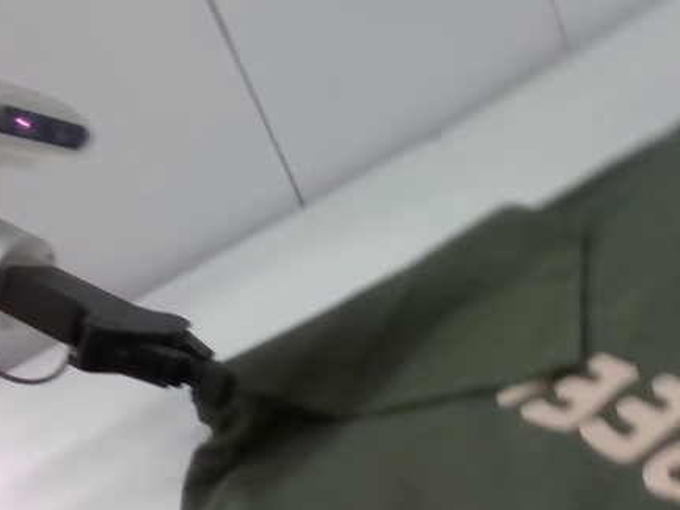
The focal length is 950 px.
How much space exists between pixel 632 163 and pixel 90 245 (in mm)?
497

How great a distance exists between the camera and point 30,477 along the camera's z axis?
0.642 m

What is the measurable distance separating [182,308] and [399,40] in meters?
0.378

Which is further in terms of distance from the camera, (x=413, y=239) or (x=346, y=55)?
(x=346, y=55)

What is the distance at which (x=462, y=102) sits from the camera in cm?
105.8

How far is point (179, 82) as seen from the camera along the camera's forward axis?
3.010 ft

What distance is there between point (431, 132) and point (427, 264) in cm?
40.2

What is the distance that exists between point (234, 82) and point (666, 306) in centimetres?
55.0

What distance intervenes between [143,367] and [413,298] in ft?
0.638

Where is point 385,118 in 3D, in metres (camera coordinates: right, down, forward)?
(0.049, -0.147, 1.019)

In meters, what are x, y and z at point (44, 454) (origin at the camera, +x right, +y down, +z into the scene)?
(-0.200, 0.136, 0.670)

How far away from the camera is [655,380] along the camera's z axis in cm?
45.0

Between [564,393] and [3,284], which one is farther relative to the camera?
[3,284]

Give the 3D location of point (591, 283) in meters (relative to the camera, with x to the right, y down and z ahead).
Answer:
(0.154, 0.017, 0.576)

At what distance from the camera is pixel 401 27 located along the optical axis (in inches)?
39.77

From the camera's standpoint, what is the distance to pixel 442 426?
0.491 m

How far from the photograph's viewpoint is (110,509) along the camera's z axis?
55.7cm

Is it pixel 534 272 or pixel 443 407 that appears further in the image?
pixel 534 272

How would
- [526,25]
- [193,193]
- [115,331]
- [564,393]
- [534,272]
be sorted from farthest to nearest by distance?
[526,25] > [193,193] > [534,272] > [115,331] > [564,393]

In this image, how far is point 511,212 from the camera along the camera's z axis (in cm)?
69.5

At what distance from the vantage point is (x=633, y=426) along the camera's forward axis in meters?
0.424

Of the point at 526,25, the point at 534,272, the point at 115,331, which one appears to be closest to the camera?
the point at 115,331

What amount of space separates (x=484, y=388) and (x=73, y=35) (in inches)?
21.58
